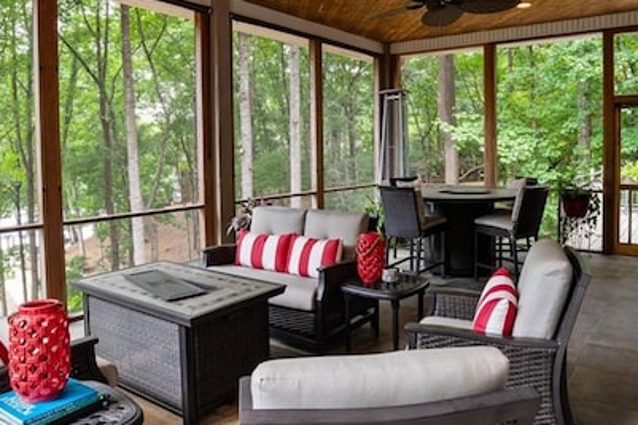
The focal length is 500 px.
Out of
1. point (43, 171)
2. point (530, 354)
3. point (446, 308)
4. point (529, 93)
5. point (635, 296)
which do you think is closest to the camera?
point (530, 354)

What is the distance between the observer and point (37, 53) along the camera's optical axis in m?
3.90

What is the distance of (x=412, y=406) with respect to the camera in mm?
1157

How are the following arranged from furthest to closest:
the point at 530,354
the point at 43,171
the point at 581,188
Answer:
the point at 581,188 > the point at 43,171 > the point at 530,354

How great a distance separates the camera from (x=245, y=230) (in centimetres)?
509

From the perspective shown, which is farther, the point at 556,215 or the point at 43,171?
the point at 556,215

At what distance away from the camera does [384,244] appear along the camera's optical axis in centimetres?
353

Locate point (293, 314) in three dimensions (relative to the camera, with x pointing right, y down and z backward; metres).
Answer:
(-0.17, 0.71, -3.63)

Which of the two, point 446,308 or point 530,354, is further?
point 446,308

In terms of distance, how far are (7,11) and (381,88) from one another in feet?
17.0

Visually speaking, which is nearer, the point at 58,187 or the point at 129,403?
the point at 129,403

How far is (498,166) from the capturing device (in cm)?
745

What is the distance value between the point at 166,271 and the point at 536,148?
6.07 m

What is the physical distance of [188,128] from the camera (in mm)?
7653

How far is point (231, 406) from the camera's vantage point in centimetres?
300

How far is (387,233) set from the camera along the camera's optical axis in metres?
5.26

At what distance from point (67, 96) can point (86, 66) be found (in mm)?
554

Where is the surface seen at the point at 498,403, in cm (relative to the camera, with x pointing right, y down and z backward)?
(41, 43, -118)

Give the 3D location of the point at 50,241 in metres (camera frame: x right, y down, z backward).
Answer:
(-2.14, 0.21, -4.13)

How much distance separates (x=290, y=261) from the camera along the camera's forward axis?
13.0 ft

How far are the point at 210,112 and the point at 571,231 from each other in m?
5.10

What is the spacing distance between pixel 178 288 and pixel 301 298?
2.89ft

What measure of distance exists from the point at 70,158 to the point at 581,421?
6.25 meters
